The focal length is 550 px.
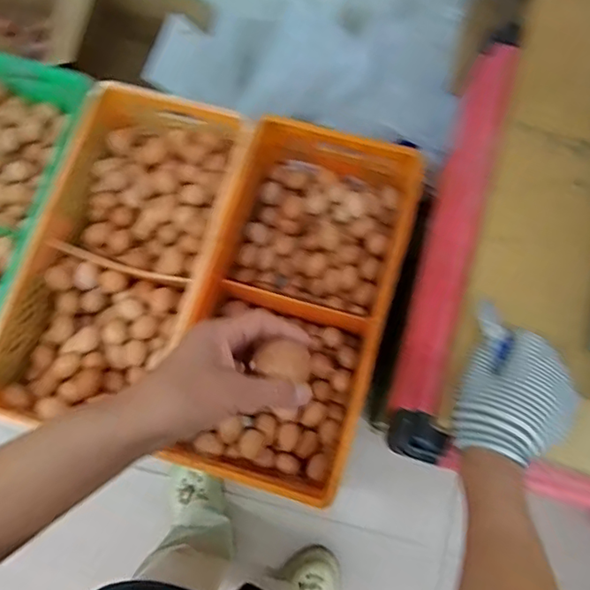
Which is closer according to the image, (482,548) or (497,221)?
(482,548)

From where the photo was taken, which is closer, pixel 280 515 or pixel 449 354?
pixel 449 354

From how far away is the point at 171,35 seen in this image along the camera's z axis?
1374mm

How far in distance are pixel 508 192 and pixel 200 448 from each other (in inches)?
26.57

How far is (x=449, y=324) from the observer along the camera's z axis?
0.576 metres

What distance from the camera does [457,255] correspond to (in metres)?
0.616

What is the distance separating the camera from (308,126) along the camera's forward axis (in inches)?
40.59

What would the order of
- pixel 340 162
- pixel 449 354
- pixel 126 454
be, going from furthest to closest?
pixel 340 162 → pixel 449 354 → pixel 126 454

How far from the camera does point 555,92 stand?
0.608m

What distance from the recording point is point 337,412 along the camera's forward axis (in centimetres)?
103.2

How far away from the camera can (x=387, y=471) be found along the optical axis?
4.267 ft

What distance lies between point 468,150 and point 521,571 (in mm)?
478

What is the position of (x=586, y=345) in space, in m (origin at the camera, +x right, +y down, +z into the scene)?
(0.279, 0.049, 0.524)

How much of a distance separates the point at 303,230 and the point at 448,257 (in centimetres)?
52.1

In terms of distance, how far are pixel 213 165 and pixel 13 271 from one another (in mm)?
414

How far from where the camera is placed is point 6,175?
3.669ft

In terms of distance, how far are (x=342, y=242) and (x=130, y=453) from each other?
0.807 meters

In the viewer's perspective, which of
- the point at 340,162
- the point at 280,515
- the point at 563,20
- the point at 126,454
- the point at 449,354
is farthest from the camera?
the point at 280,515

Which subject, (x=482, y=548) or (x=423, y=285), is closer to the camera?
(x=482, y=548)

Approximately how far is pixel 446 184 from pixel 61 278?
2.372 feet

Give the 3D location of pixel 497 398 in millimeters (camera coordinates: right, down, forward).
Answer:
(182, 93, 491)

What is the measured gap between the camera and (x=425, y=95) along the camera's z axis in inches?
44.96

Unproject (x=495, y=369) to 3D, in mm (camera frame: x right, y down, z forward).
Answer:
(183, 68, 500)
